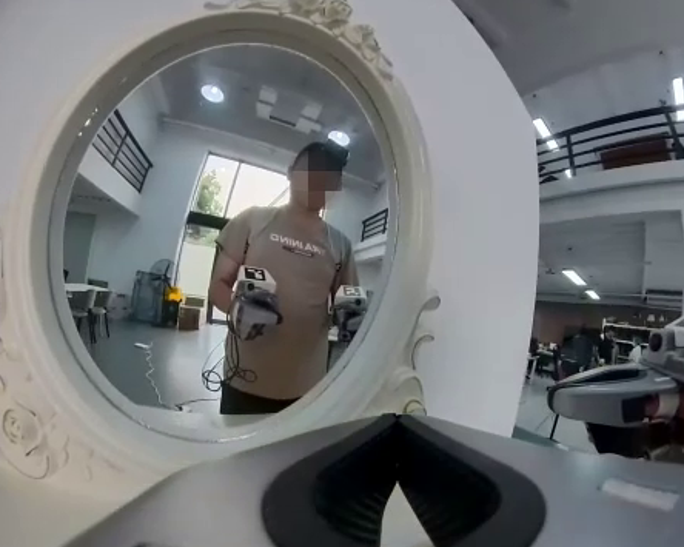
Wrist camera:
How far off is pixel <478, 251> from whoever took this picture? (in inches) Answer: 17.0 in.
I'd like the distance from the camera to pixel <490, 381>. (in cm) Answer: 46.1 cm.
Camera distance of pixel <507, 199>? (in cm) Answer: 52.2 cm.
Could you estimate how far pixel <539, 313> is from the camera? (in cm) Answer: 380.3 cm.
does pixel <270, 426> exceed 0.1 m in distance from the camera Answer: Yes.
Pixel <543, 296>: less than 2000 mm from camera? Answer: No.
